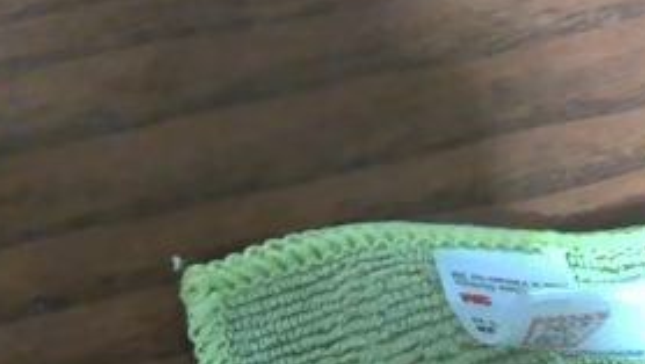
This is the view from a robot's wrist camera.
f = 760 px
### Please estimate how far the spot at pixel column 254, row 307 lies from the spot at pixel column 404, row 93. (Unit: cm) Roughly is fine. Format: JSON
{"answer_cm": 4}

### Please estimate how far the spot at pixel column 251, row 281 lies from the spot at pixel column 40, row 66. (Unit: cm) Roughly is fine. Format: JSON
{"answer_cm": 4}

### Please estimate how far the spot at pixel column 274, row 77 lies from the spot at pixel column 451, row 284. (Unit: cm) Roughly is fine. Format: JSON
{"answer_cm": 4}

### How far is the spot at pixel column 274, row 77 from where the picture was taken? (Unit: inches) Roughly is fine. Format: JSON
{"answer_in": 4}

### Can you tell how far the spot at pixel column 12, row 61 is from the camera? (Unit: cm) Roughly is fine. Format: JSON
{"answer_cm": 11}

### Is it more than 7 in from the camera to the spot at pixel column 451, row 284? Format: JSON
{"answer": false}

